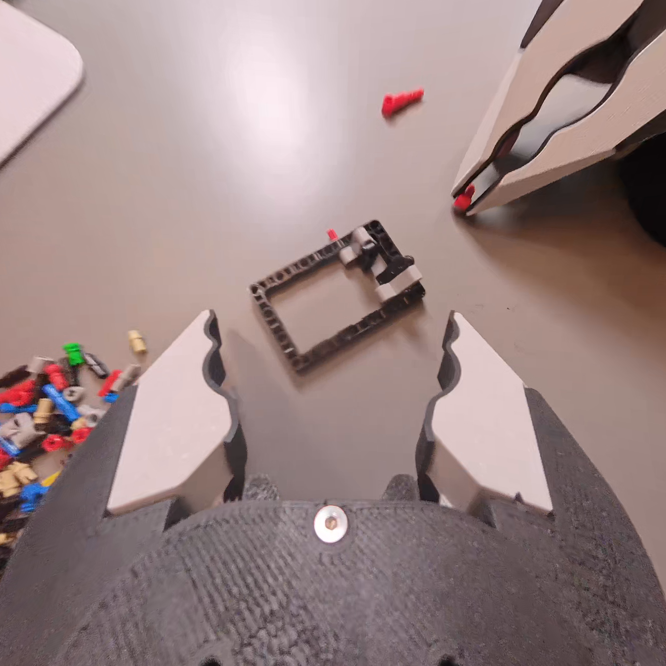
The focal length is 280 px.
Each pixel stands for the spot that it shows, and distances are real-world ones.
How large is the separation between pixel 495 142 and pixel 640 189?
119mm

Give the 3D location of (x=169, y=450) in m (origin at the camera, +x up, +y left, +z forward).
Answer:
(-0.028, 0.039, 0.066)

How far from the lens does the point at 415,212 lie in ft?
0.590

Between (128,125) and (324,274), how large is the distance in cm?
16.1

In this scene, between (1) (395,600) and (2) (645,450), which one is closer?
(1) (395,600)

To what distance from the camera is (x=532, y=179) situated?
0.474ft

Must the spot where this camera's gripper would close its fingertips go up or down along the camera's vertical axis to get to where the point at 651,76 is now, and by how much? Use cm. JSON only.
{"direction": "up", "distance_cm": 8.9}

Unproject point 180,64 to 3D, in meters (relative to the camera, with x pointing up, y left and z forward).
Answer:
(0.183, 0.104, 0.191)

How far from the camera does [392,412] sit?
0.157m

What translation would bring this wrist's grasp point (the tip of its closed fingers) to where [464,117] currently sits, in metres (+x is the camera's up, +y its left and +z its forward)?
(0.136, -0.091, 0.041)

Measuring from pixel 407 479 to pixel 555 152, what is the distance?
169 mm

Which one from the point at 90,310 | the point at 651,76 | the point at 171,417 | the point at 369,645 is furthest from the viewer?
the point at 90,310

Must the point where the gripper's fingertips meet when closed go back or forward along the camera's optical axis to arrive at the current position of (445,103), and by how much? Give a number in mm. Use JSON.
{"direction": "forward", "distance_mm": 43}

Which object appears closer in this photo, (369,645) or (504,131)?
(369,645)

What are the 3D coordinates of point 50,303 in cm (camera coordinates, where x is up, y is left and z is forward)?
(1.7, 16.0, 15.8)

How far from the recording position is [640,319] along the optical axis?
0.567ft

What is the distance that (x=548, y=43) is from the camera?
0.124m

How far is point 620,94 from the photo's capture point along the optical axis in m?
0.119

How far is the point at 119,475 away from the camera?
0.061m

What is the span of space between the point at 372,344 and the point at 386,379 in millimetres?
22

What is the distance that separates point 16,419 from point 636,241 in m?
0.376

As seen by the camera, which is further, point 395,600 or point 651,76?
point 651,76

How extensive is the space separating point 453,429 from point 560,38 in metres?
0.174

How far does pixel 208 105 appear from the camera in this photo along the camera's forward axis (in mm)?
186

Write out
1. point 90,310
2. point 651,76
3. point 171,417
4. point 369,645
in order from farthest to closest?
point 90,310 > point 651,76 > point 171,417 > point 369,645

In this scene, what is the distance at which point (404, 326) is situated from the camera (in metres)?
0.166

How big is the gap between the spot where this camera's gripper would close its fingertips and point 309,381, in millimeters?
44
